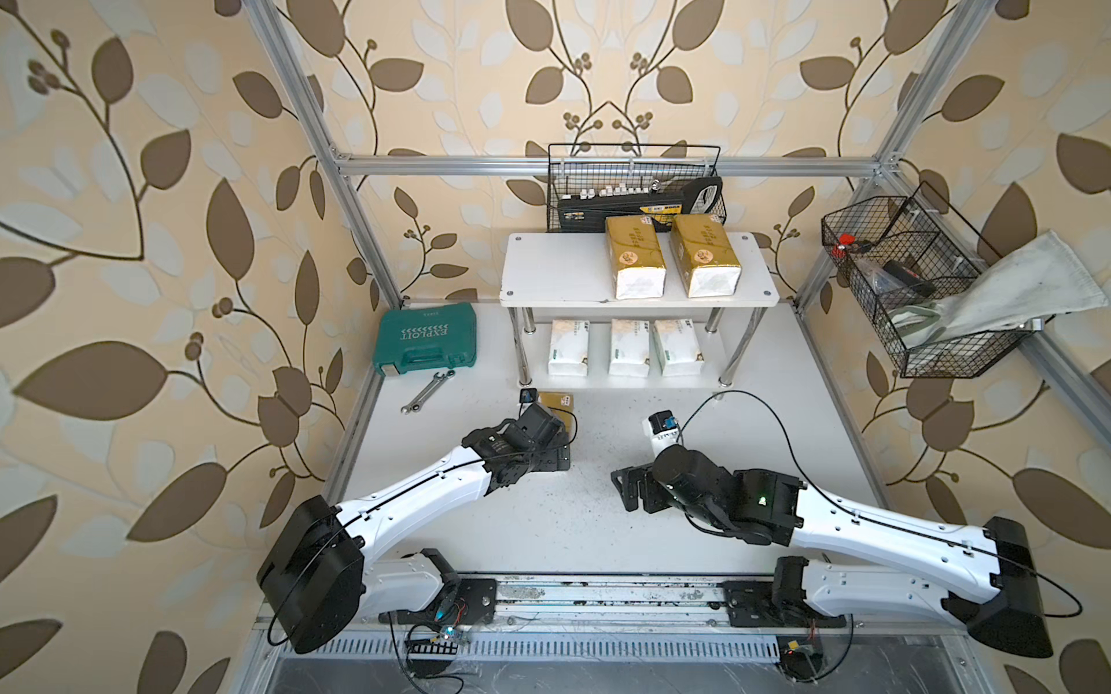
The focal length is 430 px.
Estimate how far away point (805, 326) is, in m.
1.234
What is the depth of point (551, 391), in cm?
97.7
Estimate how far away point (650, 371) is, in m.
0.983
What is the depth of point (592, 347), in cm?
106.4
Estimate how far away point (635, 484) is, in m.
0.655
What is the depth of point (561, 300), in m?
0.755
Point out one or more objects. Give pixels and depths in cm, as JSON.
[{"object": "green tool case", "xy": [442, 336], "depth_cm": 108.8}, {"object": "silver combination wrench", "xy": [414, 406], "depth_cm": 101.2}]
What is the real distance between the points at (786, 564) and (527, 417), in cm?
47.6
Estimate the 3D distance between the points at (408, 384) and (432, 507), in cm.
62.8
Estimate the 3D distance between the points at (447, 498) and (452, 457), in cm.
5.8
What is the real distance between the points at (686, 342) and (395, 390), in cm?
71.2
